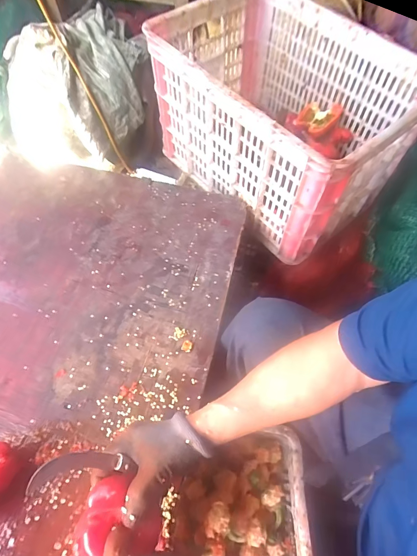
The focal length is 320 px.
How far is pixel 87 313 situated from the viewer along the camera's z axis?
0.580m

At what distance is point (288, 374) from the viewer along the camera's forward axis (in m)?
0.371

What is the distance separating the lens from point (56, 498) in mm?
432

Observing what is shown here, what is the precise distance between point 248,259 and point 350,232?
0.285 metres

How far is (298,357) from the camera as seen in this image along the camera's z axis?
0.379 metres

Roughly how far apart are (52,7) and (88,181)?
2.782ft

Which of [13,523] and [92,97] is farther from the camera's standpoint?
[92,97]

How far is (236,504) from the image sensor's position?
1.727 feet

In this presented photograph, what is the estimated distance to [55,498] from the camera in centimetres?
43.2

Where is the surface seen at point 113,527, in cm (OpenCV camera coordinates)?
(-9.6, 25.3, 31.1)

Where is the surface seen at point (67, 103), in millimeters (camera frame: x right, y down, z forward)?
(-417, -511, 997)

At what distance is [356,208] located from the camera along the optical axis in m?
0.749

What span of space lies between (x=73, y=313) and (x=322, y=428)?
453 mm

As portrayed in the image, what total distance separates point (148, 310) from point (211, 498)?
1.133 ft

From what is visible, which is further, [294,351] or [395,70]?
[395,70]

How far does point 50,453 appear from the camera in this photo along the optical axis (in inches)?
18.19

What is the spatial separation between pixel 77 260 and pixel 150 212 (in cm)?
18.2

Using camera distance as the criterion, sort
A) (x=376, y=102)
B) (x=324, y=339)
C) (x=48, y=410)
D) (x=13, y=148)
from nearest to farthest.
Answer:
(x=324, y=339) < (x=48, y=410) < (x=376, y=102) < (x=13, y=148)

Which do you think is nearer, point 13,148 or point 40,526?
point 40,526

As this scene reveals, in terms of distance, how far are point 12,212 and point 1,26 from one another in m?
0.793

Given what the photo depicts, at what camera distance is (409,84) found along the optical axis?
2.068 feet

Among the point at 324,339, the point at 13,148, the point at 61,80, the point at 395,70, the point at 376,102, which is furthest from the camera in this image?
the point at 13,148

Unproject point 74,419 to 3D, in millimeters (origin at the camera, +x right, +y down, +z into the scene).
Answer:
(-207, 220, 489)
